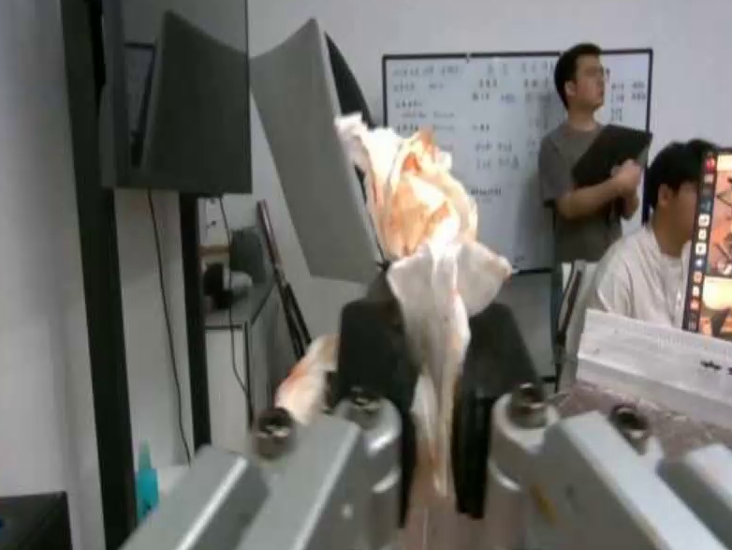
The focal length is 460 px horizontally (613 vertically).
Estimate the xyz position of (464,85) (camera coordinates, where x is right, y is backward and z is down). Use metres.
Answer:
(0.558, -2.553, -0.796)

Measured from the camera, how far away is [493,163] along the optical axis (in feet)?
8.620

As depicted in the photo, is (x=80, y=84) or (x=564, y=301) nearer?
(x=80, y=84)

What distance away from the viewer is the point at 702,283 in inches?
43.12

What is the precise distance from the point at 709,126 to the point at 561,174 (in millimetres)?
1145

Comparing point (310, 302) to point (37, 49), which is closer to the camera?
point (37, 49)

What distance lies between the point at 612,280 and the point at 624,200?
32.74 inches

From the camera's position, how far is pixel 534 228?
2.692m

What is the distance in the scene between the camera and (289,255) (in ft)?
9.020

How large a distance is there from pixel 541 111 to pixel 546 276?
0.768 meters

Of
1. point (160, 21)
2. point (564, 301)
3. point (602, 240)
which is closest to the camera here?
point (160, 21)

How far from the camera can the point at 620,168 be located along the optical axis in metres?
2.306

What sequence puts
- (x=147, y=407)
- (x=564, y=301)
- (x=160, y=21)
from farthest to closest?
1. (x=564, y=301)
2. (x=147, y=407)
3. (x=160, y=21)

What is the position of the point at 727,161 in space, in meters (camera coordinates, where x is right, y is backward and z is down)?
(0.901, -1.097, -0.211)

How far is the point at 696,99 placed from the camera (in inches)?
108.42

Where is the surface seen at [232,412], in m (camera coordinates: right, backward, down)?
(-0.530, -1.815, 0.413)

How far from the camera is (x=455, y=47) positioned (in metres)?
2.694

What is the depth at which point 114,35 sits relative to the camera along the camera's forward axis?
639 mm

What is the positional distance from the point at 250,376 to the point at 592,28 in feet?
8.094

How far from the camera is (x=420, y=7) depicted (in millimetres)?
2668

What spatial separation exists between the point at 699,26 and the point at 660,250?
169.4 cm

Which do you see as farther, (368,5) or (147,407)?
(368,5)

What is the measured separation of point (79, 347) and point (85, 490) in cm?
19.6
